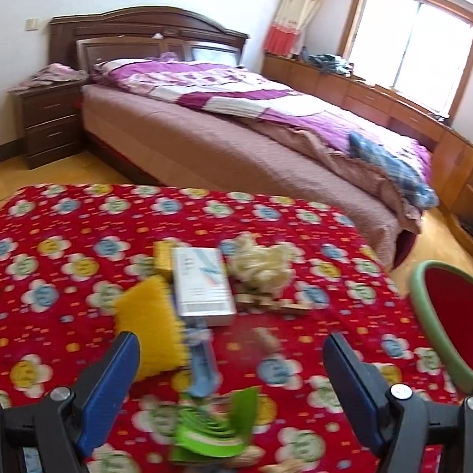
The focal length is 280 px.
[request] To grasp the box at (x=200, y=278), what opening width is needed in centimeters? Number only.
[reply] 5.3
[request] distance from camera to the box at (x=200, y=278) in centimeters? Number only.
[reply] 27.5
